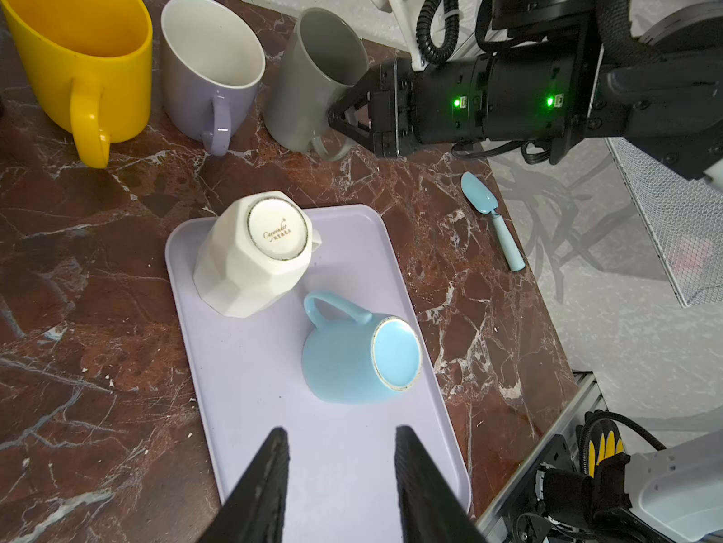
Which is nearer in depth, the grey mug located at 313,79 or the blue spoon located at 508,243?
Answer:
grey mug
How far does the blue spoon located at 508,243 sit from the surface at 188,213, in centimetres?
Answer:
54.8
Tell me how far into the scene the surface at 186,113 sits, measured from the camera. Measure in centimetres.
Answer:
27.8
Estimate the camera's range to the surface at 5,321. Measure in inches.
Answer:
7.8
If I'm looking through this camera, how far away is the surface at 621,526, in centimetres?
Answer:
37.4
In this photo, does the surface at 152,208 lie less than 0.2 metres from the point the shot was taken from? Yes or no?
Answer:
no
